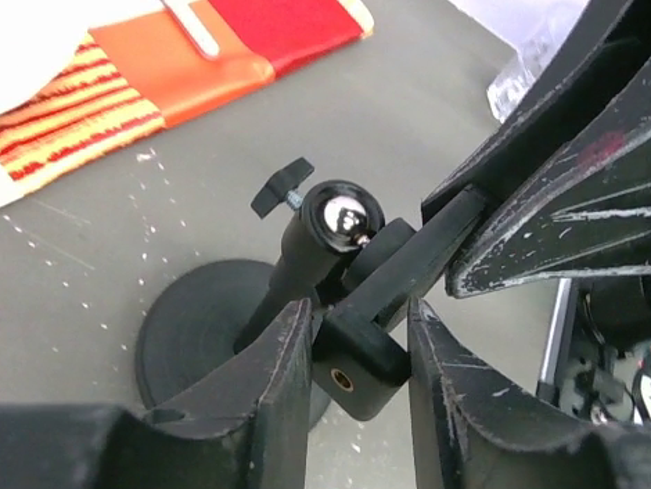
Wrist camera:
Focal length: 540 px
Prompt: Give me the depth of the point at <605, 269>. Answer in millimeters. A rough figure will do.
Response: 160 mm

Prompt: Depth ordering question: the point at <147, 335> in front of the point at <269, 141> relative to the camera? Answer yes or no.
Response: Yes

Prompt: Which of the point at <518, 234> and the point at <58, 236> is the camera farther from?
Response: The point at <58, 236>

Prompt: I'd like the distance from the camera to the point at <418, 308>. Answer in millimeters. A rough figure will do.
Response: 135 mm

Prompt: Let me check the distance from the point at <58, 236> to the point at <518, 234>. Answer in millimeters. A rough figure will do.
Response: 250 mm

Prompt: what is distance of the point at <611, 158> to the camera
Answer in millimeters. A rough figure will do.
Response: 128 mm

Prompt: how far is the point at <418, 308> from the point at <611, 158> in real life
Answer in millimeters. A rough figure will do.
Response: 60 mm

